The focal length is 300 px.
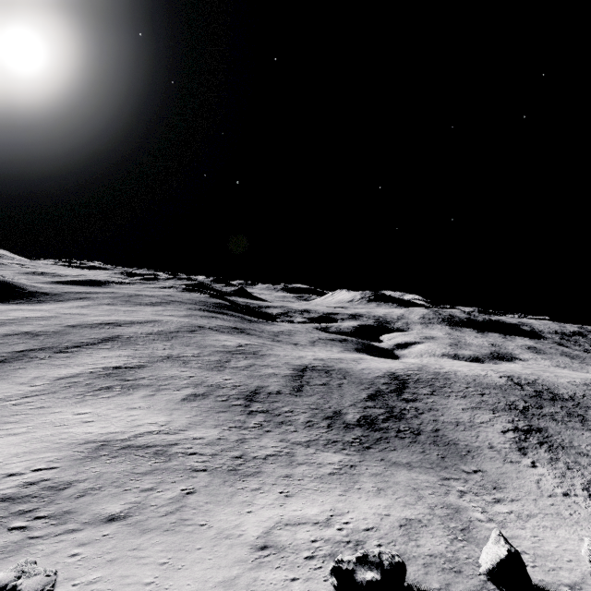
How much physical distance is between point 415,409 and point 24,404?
50.3m

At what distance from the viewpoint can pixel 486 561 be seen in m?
15.4

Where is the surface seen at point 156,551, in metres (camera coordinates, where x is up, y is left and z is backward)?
(-11.91, 6.46, -13.73)

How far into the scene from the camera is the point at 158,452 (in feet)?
76.5

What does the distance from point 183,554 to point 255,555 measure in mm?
3389

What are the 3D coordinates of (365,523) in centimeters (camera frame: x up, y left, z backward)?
(-1464, -448, -1900)

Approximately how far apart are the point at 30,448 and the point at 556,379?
10095cm

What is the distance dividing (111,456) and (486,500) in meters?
31.1

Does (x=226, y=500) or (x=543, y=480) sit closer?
(x=226, y=500)

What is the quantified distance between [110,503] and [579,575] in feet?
89.4

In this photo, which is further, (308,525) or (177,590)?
(308,525)

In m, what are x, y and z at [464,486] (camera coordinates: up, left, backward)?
(-18.08, -15.98, -28.02)

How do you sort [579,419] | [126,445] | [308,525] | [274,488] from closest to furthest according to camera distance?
[308,525], [274,488], [126,445], [579,419]

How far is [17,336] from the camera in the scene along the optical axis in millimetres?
61531

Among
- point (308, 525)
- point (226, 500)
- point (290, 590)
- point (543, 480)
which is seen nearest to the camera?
point (290, 590)

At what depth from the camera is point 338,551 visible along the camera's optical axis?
15.7 m

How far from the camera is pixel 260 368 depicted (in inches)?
2122

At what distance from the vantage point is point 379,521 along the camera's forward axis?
19.5 m

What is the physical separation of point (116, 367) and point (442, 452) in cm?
4887

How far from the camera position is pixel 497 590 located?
14.8 metres

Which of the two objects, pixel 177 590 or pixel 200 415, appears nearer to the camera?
pixel 177 590

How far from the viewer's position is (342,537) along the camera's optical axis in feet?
55.7

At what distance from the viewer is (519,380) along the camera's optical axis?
6688cm
